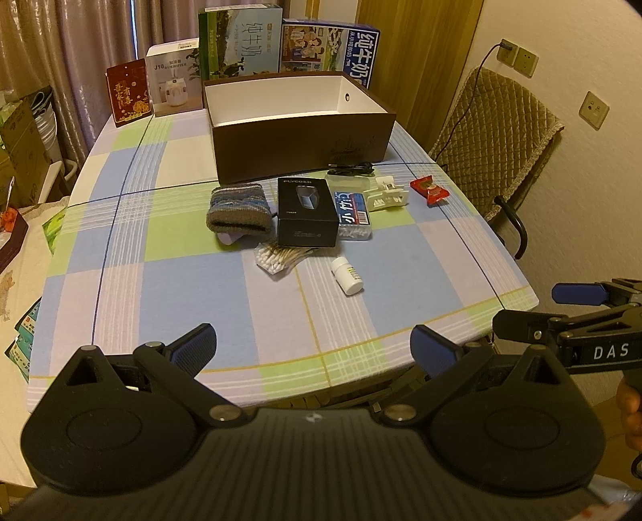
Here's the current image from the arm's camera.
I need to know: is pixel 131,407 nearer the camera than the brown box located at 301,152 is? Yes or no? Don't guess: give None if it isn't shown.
yes
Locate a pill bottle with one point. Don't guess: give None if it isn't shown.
348,276
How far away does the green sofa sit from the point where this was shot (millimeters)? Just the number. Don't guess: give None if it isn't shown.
None
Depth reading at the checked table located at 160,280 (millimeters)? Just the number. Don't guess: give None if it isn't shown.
371
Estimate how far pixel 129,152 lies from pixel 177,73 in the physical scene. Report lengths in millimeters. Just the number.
249
